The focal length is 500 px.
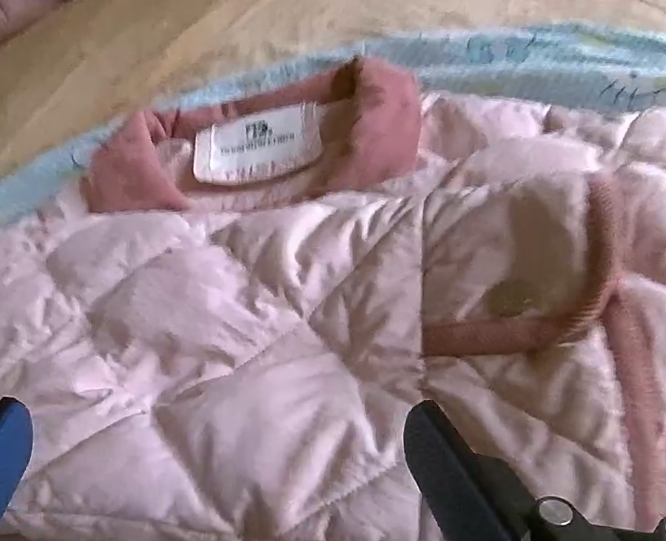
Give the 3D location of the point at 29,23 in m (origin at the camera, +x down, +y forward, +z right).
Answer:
(-0.664, 1.016, -0.755)

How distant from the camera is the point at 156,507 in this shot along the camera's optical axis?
5.76 inches

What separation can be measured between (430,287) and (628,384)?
0.08m

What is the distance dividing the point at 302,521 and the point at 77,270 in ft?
0.55

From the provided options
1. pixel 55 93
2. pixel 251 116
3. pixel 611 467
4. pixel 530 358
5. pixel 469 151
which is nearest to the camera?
pixel 611 467

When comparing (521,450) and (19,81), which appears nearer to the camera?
(521,450)

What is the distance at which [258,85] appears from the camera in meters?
0.40

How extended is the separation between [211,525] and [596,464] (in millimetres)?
120

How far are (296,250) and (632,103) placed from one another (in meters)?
0.28

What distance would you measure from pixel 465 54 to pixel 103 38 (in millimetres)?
619

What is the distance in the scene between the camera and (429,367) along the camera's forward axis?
0.17 m

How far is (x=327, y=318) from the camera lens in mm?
188

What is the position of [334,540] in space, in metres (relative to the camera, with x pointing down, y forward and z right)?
(0.083, 0.140, 0.004)

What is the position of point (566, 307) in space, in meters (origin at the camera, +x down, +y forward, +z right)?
(0.012, 0.152, 0.077)

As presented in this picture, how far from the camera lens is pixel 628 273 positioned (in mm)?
184

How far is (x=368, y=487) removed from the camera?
144 mm

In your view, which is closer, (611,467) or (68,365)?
(611,467)

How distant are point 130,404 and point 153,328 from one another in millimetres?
34

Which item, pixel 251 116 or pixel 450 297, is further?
pixel 251 116

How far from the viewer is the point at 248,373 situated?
174 mm

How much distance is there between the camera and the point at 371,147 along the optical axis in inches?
11.23

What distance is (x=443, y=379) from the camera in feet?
0.53

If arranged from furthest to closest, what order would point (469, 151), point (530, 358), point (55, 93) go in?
point (55, 93) → point (469, 151) → point (530, 358)
